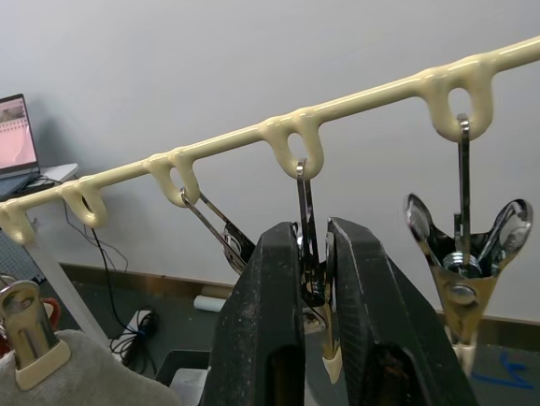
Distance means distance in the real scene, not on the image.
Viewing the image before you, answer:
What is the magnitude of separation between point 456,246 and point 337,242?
50 mm

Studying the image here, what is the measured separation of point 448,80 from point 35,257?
1.137 metres

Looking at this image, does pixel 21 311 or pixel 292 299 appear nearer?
pixel 292 299

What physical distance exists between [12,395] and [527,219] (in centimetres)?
20.4

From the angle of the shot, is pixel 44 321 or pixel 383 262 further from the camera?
pixel 44 321

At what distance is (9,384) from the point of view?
152 millimetres

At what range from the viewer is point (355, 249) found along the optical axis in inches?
3.17

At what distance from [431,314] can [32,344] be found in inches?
6.65

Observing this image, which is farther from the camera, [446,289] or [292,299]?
[446,289]

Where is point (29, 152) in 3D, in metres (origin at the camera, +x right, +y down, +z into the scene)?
(-0.688, -0.143, 1.049)

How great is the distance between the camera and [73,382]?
0.169 metres

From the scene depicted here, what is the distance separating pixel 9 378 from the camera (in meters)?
0.153

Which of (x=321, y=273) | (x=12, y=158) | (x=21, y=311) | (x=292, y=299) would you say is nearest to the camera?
(x=292, y=299)

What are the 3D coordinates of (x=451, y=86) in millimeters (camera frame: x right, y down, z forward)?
(50, -32, 97)

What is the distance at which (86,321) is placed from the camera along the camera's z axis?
108.6 centimetres

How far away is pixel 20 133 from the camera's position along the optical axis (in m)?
1.053

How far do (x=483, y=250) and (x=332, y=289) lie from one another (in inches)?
2.20

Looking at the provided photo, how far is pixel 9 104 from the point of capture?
3.453 ft

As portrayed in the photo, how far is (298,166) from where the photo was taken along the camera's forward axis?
11.0 cm

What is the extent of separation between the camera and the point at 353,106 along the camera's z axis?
0.345 ft

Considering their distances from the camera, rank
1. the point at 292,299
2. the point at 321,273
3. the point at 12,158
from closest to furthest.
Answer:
the point at 292,299, the point at 321,273, the point at 12,158

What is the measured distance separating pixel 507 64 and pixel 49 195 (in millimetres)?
161

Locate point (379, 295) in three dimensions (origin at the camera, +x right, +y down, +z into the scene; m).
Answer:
(0.020, 0.017, 0.067)
